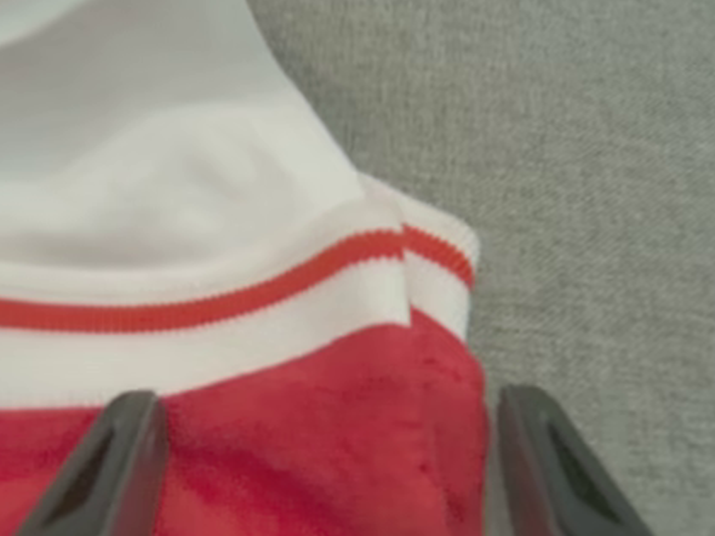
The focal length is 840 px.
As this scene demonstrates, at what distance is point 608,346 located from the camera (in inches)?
4.68

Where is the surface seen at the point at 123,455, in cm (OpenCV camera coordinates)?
(-2.5, 2.0, 8.5)

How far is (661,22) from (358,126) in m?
0.074

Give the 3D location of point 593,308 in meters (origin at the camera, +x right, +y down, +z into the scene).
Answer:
(0.034, 0.006, 0.123)

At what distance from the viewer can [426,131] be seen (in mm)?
139

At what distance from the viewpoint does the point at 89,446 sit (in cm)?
8.7

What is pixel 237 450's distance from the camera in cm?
9.6

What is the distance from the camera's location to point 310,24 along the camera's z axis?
15.1 cm

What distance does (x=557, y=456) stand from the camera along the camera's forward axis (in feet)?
0.301

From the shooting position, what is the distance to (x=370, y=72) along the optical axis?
0.479ft

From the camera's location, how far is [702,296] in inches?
5.04

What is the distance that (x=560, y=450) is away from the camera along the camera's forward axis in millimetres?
92

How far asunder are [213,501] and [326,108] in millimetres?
70

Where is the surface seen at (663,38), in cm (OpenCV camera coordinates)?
(5.9, -4.4, 17.0)
